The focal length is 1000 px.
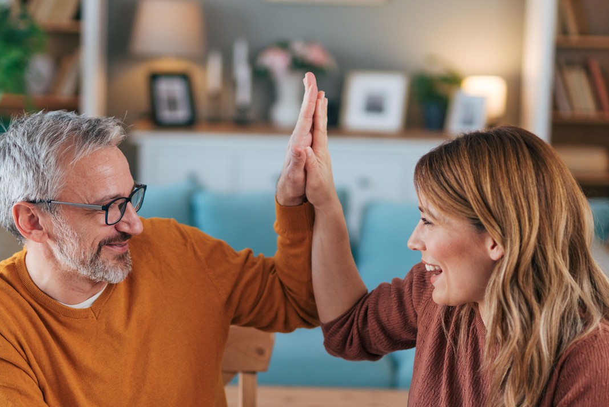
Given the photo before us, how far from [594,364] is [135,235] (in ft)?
2.44

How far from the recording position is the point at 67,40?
16.9 feet

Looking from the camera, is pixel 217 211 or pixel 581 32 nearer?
pixel 217 211

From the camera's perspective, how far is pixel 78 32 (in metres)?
5.11

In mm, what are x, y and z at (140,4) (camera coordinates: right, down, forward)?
(-809, -980, 4934)

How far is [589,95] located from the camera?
16.3 ft

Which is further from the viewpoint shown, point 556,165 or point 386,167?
point 386,167

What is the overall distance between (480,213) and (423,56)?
4069 millimetres

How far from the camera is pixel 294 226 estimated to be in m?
1.62

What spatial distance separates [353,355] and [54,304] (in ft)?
1.61

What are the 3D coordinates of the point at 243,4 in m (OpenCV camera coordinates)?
(-0.32, -1.04, 5.25)

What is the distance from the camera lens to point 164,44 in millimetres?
4861

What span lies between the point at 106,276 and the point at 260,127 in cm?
357

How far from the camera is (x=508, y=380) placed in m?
1.32

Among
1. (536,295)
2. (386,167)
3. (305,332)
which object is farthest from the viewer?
(386,167)

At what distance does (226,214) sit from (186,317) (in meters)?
2.06

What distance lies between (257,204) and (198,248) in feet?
6.57

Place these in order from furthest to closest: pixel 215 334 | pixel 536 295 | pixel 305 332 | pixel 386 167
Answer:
pixel 386 167, pixel 305 332, pixel 215 334, pixel 536 295

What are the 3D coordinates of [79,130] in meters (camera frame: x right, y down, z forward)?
(-0.35, -0.11, 1.53)

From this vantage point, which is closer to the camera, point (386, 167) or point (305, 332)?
point (305, 332)

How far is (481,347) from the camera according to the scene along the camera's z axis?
1.43m

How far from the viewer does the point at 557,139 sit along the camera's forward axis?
5.23 metres

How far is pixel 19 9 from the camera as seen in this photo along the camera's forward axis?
4601 mm
